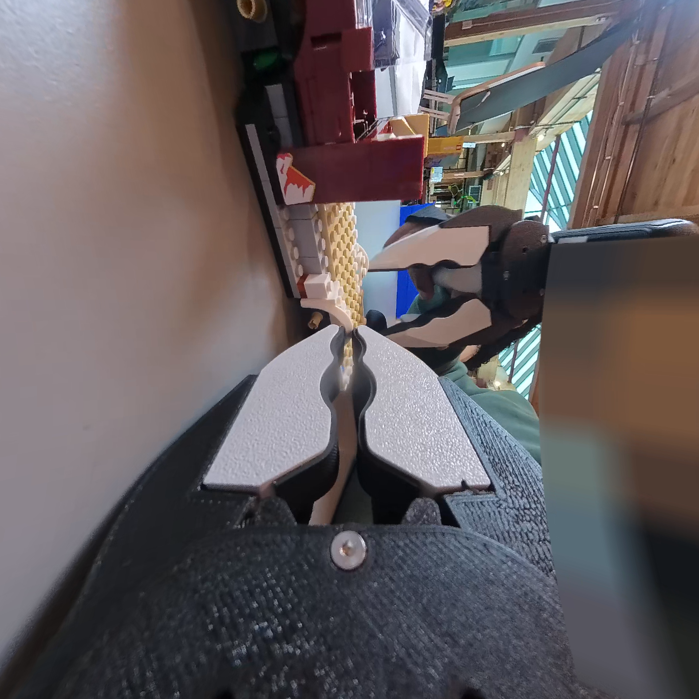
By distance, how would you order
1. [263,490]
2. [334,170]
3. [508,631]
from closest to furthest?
[508,631] < [263,490] < [334,170]

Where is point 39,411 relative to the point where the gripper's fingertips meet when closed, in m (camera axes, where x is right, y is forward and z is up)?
(-0.052, -0.095, -0.020)

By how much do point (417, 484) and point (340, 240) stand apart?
0.369 feet

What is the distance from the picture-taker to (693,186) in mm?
3076

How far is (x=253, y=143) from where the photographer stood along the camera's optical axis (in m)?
0.094

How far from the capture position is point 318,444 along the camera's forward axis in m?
0.073

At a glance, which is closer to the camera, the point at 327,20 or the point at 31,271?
the point at 31,271

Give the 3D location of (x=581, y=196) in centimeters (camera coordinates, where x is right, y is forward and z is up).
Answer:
(342.3, 432.5, 225.8)

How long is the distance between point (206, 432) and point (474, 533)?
6.5 cm

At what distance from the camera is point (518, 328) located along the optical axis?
26.2 centimetres

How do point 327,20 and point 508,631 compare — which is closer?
point 508,631

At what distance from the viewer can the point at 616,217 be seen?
3.940 m

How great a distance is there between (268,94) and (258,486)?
0.110 meters

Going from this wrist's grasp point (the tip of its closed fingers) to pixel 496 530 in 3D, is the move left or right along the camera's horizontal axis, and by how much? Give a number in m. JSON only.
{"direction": "right", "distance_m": 0.028}

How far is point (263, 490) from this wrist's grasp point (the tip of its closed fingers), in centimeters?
9.2

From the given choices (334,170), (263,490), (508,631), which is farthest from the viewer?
(334,170)

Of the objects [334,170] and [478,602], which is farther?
[334,170]

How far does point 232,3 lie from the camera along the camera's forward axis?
3.31 inches

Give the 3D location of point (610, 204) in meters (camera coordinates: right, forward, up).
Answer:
(3.729, 4.193, 2.069)

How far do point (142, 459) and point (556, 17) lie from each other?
250.70 inches

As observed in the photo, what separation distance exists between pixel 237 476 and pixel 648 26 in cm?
637.4

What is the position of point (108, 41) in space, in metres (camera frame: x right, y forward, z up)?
(-0.046, 0.056, 0.059)

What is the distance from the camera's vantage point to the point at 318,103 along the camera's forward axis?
8.9cm

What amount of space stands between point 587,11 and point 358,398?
6303 mm

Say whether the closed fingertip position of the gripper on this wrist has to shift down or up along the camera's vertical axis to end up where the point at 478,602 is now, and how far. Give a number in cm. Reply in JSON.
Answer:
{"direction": "down", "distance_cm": 4.7}

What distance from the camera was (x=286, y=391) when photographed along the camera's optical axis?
89mm

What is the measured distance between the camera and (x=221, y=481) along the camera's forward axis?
0.064m
